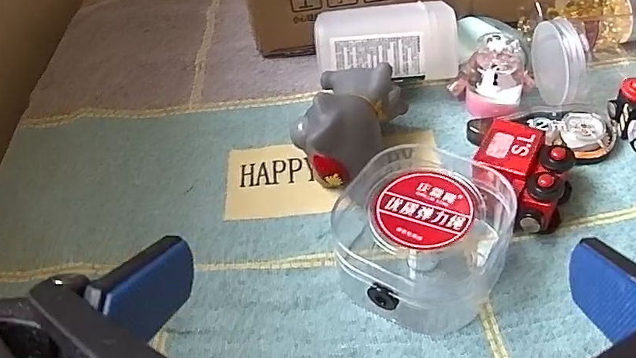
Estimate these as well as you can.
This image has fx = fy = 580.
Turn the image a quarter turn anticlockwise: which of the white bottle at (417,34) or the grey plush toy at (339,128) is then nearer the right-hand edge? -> The grey plush toy
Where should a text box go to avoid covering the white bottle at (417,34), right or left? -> Left
